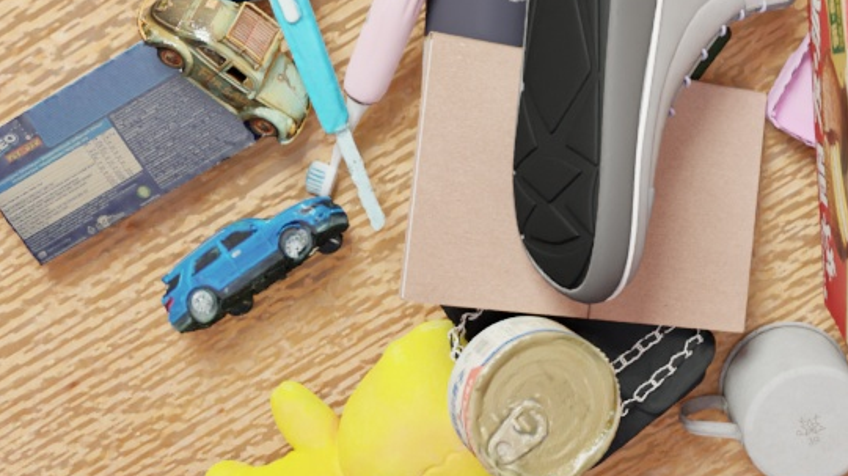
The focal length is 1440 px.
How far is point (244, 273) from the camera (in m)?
0.817
